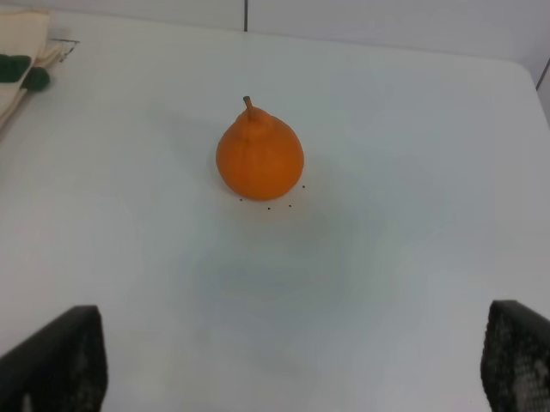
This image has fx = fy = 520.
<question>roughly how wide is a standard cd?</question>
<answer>a standard cd is about 12 centimeters across.</answer>
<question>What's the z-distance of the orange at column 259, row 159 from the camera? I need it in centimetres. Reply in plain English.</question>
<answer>Roughly 45.6 centimeters from the viewpoint.</answer>
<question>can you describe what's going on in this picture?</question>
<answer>a rounded orange object with a short stem on top sits on a pale, mostly empty surface. part of something beige and dark green pokes in at the top left corner. two dark gripper fingers show at the bottom left and right edges.</answer>
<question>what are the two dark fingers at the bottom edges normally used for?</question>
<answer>gripping and holding things</answer>
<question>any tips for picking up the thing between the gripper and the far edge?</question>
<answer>grip it gently around its widest part so it doesn't roll or get squashed.</answer>
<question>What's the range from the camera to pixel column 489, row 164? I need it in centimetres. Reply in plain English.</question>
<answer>About 54.8 centimeters.</answer>
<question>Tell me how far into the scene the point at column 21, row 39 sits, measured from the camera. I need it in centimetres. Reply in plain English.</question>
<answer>The point at column 21, row 39 sits about 61.8 centimeters away.</answer>
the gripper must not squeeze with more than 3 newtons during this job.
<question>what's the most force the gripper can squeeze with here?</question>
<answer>it can squeeze with up to 3 newtons.</answer>
